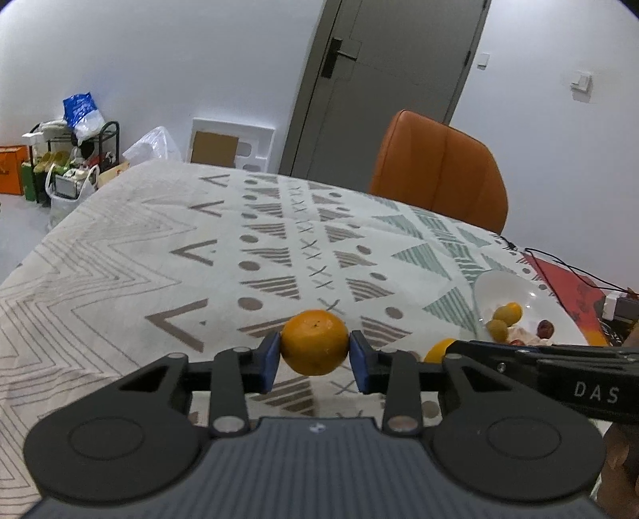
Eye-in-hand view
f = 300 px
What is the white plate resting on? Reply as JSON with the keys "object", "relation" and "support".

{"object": "white plate", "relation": "on", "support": "table covered with a patterned cloth"}

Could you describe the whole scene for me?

A black gripper with blue-tipped fingers reaches over a table covered by a cloth with geometric patterns, with a round orange fruit between its fingertips. A white plate with small round items sits to the right, and a brown chair stands on the far side of the table. Behind it are pale walls, a grey door, and a rack with bags on the left.

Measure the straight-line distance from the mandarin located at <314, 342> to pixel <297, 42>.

157.6 centimetres

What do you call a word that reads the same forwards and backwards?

A palindrome

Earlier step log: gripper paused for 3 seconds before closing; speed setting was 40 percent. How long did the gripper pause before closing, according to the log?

The gripper paused for 3 seconds before closing.

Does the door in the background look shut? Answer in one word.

Yes

